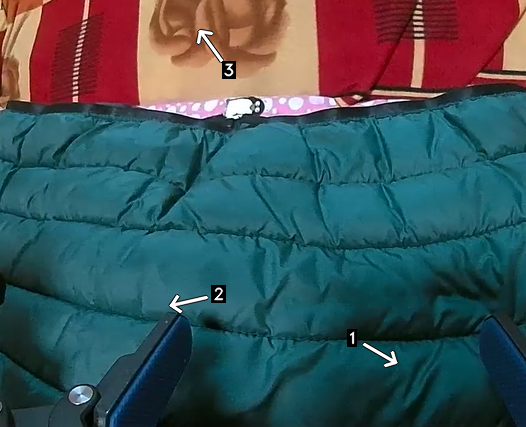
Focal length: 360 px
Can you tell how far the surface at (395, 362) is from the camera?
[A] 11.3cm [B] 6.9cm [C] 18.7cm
A

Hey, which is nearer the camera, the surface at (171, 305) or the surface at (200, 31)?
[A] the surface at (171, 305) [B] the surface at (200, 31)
A

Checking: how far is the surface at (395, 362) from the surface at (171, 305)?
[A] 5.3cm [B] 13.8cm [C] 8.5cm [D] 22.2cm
C

